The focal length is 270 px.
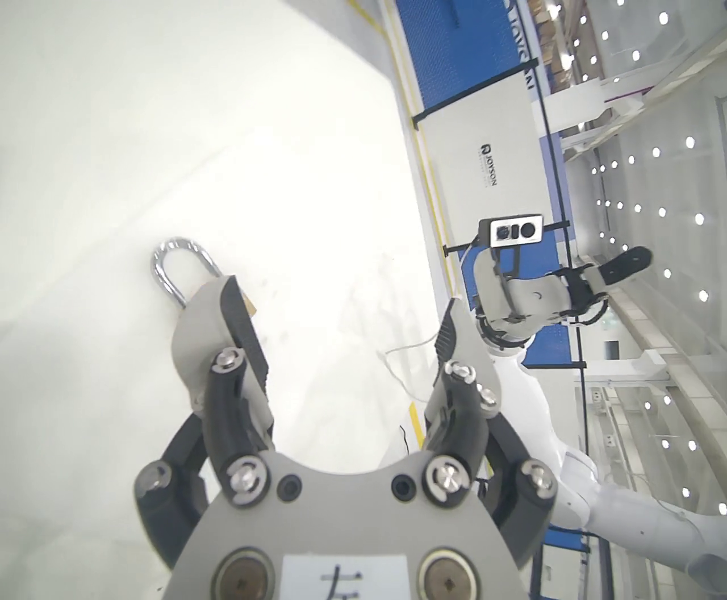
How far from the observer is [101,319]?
5.60 inches

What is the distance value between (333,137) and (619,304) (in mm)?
8045

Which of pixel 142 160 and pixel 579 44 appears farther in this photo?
pixel 579 44

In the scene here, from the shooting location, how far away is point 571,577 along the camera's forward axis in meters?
3.30

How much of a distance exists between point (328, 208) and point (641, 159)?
8445 millimetres

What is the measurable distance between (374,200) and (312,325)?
0.782 ft

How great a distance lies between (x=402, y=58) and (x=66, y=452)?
10.760ft

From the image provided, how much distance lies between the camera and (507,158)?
2372mm

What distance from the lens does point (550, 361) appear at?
277.8 cm

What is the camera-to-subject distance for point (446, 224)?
2.93 metres

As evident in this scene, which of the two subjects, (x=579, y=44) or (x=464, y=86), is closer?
(x=464, y=86)

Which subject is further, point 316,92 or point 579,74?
point 579,74

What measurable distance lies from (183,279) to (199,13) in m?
0.21

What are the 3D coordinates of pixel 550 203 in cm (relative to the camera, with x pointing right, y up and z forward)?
(174.0, 85.4, 233.1)

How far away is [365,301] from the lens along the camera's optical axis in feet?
1.23

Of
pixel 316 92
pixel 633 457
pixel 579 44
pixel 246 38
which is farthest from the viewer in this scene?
pixel 579 44

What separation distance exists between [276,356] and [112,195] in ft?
0.53

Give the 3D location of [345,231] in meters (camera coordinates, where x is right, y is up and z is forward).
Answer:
(-0.010, 0.087, 0.346)

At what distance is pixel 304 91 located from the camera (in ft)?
0.97

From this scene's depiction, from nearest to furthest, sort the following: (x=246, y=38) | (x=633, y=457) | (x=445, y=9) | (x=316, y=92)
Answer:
1. (x=246, y=38)
2. (x=316, y=92)
3. (x=445, y=9)
4. (x=633, y=457)

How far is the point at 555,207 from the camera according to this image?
7.737ft

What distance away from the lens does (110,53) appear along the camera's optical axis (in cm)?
14.7

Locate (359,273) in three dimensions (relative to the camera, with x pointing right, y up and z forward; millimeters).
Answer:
(8, 36, 368)
